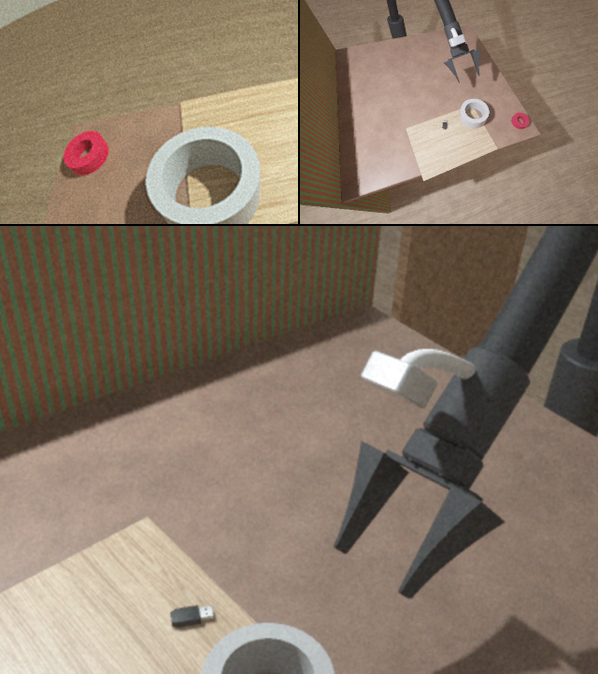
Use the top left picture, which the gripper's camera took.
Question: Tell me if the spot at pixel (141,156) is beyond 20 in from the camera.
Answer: No

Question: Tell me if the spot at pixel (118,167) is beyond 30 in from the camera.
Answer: No

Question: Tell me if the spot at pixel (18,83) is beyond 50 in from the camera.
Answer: Yes

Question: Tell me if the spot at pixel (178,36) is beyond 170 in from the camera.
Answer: No

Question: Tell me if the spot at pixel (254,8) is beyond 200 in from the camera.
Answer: No

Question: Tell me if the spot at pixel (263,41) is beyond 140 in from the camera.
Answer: No

